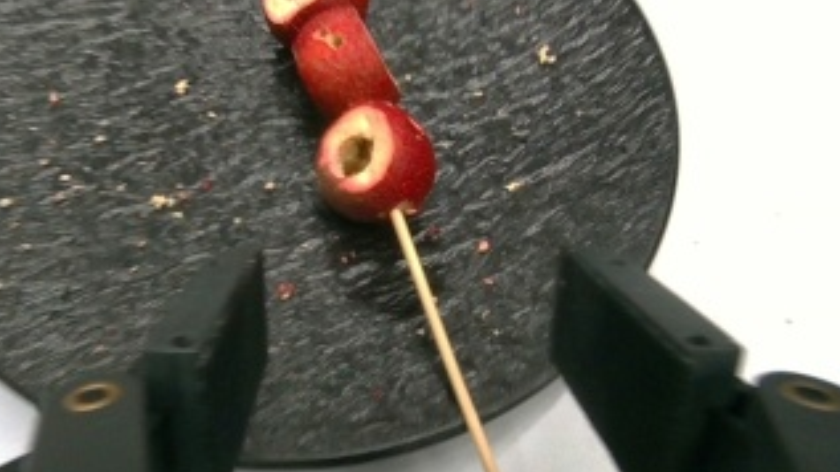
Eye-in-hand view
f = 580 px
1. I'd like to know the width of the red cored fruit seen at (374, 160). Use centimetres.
2.9
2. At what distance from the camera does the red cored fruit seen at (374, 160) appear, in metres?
0.138
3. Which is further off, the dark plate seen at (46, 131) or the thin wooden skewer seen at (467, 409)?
dark plate
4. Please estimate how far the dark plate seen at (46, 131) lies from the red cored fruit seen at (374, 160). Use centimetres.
9.1
